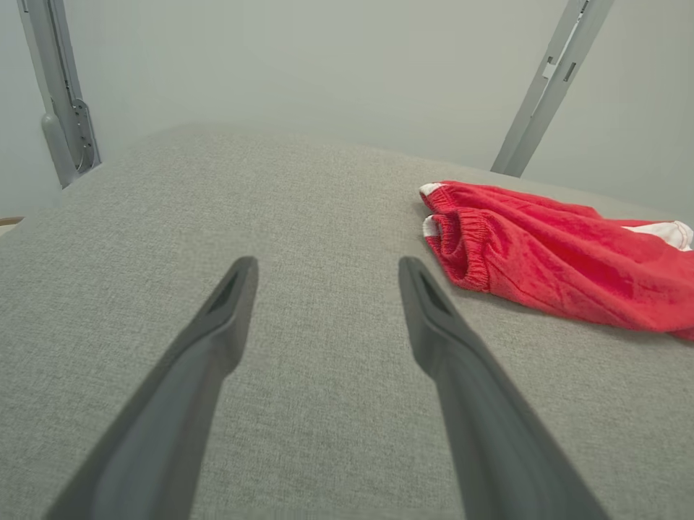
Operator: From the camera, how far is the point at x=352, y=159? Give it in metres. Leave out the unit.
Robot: 0.439
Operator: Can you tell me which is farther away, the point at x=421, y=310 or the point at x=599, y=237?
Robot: point at x=599, y=237
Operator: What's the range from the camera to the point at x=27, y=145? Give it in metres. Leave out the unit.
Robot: 0.597
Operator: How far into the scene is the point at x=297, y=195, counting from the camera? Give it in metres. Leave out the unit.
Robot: 0.346
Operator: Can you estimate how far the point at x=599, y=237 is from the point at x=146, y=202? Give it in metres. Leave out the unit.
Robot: 0.413
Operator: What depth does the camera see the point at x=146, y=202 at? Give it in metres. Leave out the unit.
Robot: 0.302
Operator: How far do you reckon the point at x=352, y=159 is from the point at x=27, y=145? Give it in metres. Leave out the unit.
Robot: 0.642
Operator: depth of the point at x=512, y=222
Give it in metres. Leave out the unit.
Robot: 0.283
